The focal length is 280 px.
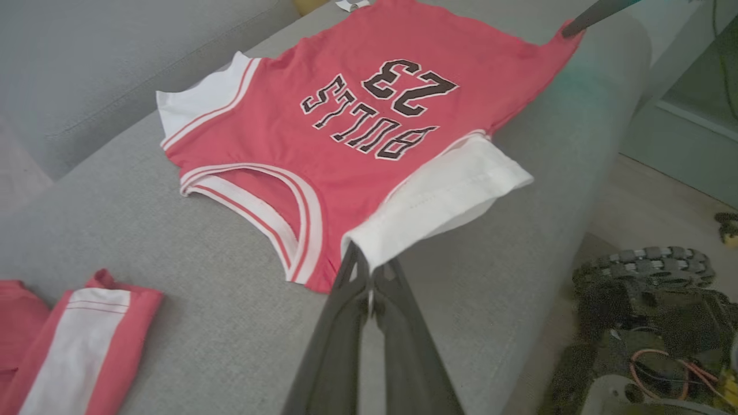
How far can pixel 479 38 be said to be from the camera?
37.3 centimetres

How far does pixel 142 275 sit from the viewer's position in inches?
9.11

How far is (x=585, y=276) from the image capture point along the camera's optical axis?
514 mm

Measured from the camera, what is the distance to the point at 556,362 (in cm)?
52.7

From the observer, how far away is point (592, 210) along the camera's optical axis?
0.295m

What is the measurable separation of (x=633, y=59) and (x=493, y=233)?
0.402 meters

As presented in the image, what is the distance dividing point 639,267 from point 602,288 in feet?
0.230

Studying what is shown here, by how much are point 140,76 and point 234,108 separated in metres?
0.279

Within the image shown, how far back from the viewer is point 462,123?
28.2 cm

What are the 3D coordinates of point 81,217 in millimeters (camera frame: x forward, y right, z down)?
(268, -288, -3)

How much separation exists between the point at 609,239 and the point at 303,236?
2.489 ft

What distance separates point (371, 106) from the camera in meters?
0.304

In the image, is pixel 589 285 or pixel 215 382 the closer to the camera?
pixel 215 382

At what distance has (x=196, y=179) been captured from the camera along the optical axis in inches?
10.52

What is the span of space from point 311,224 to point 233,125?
0.159 m

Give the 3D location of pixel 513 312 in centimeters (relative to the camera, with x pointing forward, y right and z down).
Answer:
(23.6, 12.2, 7.8)

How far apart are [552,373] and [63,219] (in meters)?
0.758

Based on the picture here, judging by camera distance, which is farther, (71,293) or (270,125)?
(270,125)

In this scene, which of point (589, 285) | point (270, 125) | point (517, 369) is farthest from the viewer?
point (589, 285)

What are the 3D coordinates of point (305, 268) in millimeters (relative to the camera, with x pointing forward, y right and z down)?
(227, -52, 39)

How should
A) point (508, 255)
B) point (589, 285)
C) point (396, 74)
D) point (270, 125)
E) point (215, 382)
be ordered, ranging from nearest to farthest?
1. point (215, 382)
2. point (508, 255)
3. point (270, 125)
4. point (396, 74)
5. point (589, 285)

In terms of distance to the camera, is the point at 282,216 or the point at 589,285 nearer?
the point at 282,216

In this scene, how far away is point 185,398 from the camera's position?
0.191m
